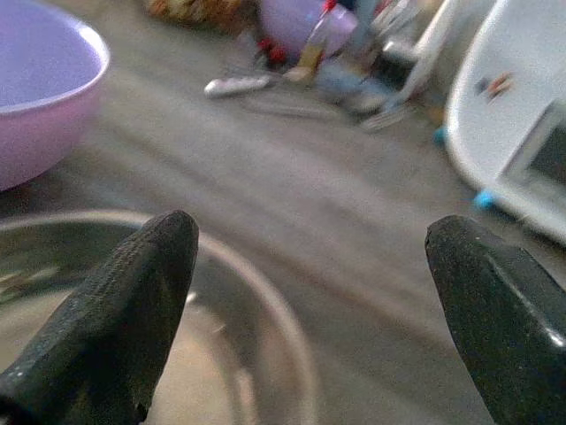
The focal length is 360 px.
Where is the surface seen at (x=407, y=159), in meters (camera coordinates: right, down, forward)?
(0.118, -0.043, 0.333)

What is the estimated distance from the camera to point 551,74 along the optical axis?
0.308 meters

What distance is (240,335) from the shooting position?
13.7cm

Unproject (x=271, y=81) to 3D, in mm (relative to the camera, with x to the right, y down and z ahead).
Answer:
(-10, -130, 371)

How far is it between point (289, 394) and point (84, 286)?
0.090m

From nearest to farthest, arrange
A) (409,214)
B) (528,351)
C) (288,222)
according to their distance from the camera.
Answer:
(528,351)
(288,222)
(409,214)

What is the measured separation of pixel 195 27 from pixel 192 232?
418 mm

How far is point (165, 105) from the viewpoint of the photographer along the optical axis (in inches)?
10.44

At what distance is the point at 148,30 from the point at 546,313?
0.420m

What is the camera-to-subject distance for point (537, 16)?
321 millimetres

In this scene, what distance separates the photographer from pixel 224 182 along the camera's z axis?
0.215m

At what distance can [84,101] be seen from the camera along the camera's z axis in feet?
0.513

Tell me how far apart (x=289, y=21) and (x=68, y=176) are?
35.6cm

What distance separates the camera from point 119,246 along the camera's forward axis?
75mm

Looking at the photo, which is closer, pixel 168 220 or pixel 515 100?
pixel 168 220

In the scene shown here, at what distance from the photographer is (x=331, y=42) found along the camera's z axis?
0.440 meters

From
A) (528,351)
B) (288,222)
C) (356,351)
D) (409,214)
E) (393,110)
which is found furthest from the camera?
(393,110)

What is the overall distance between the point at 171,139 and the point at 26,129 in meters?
0.100

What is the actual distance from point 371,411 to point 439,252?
0.076 meters

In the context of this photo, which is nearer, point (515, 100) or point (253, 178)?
point (253, 178)

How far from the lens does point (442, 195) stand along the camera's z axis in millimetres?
298

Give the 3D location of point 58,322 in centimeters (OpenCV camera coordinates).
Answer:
(-3.6, 1.9, 5.8)
